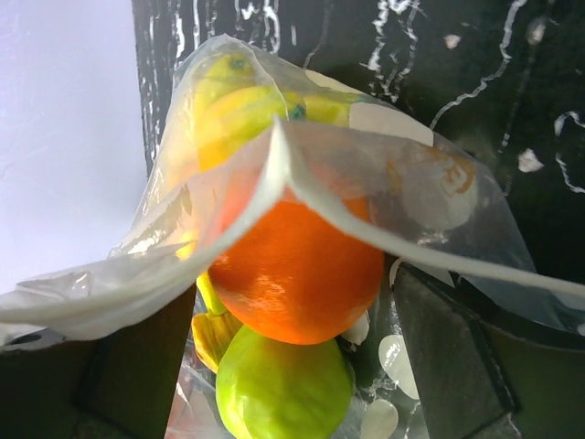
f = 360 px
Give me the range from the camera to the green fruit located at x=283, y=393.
17.6 centimetres, roughly.
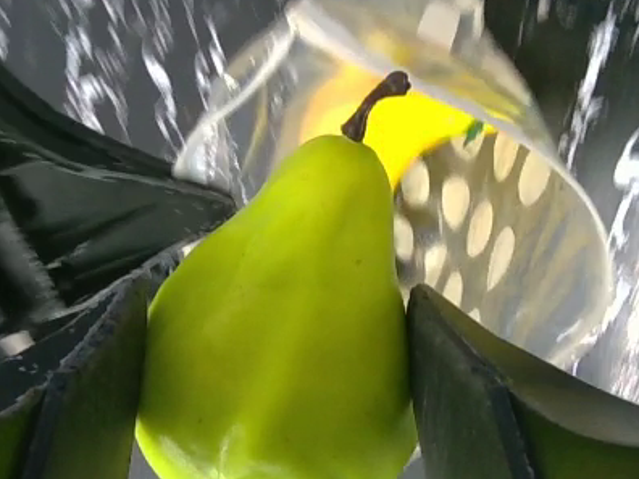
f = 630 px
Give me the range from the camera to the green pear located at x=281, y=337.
12.4 centimetres, roughly.
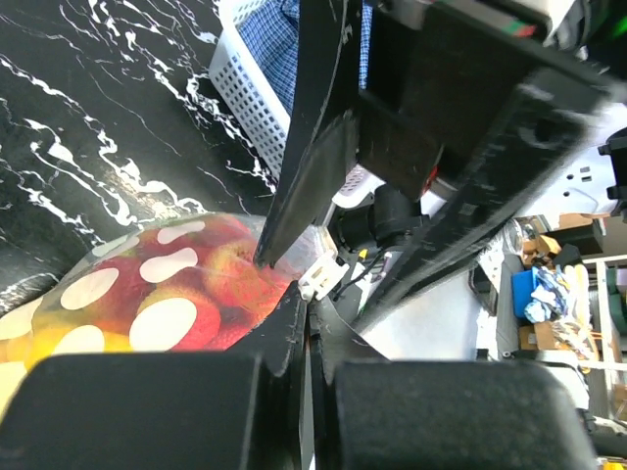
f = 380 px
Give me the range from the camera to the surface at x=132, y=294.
19.5 centimetres, roughly.
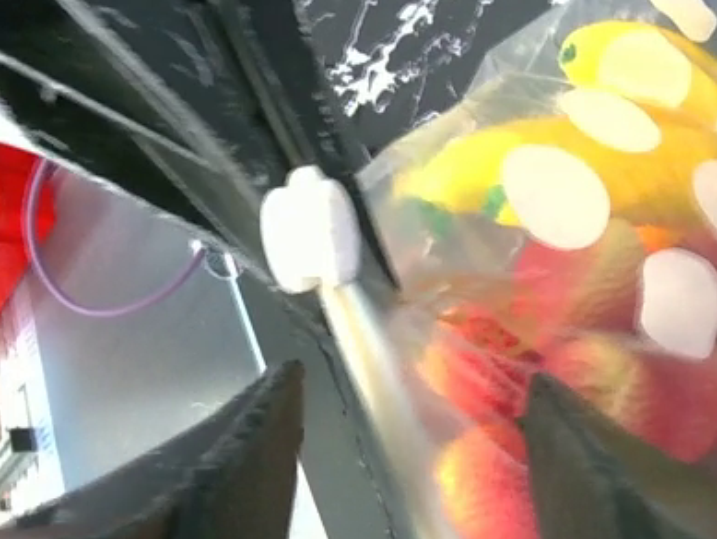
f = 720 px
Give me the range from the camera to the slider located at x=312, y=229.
11.8 centimetres, roughly.
